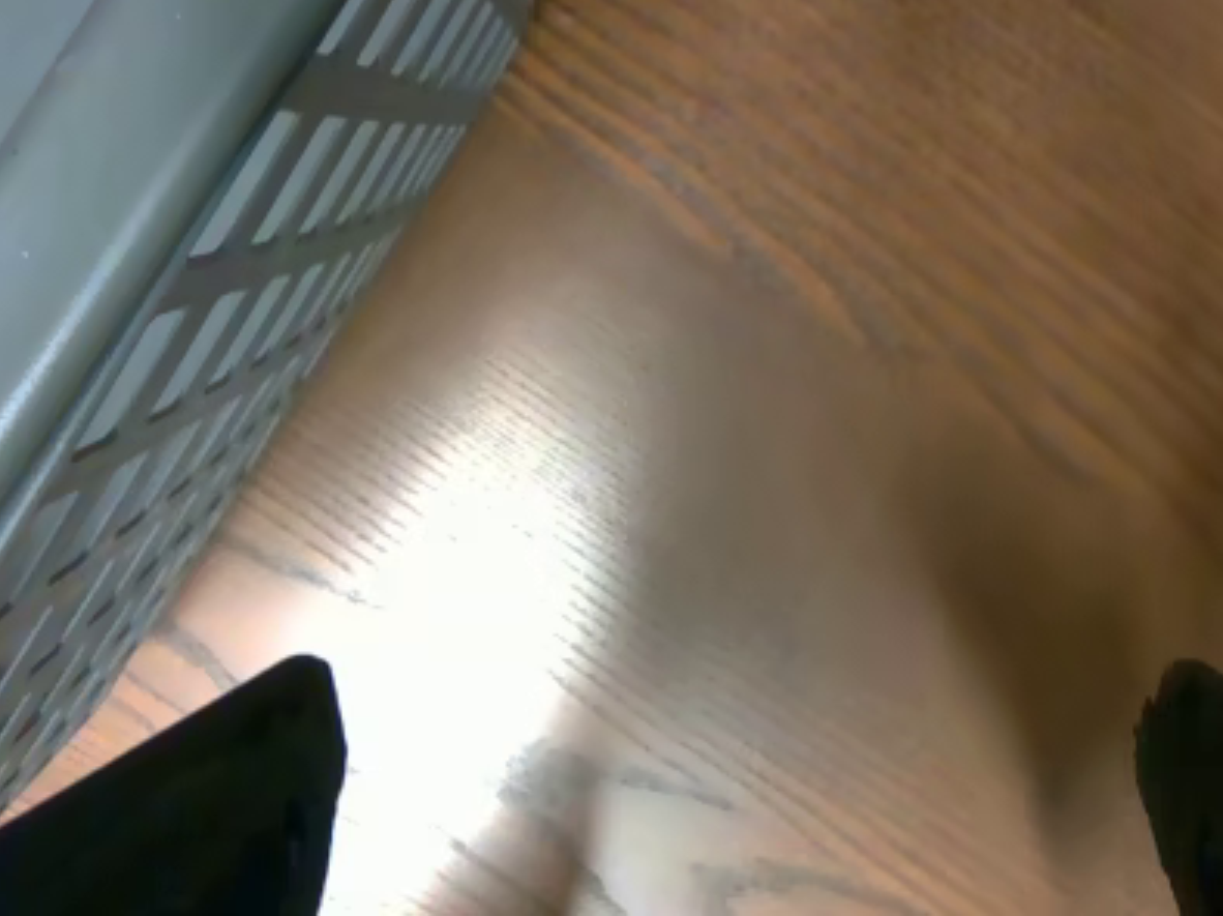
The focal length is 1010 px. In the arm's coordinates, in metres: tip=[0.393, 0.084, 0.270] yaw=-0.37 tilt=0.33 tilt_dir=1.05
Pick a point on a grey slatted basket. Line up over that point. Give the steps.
Grey slatted basket: at (141, 203)
Spot straight below the gripper: (694, 347)
Offset right in the picture ≈ -0.065 m
Offset up in the picture ≈ 0.048 m
Picture right, in the arm's axes = (cos(yaw), sin(yaw)) = (cos(-0.37), sin(-0.37)) = (0.932, -0.362)
Picture up, in the arm's axes = (-sin(yaw), cos(yaw)) = (0.362, 0.932)
Move = offset right * picture right + offset up * picture up = -0.065 * (0.932, -0.362) + 0.048 * (0.362, 0.932) = (-0.043, 0.068) m
Goal = tip + move = (0.393, 0.084) + (-0.043, 0.068) = (0.350, 0.152) m
Length of the move = sqrt((-0.043)^2 + 0.068^2) = 0.080 m
Lined up already (within 0.02 m)? 0.080 >= 0.02, so no
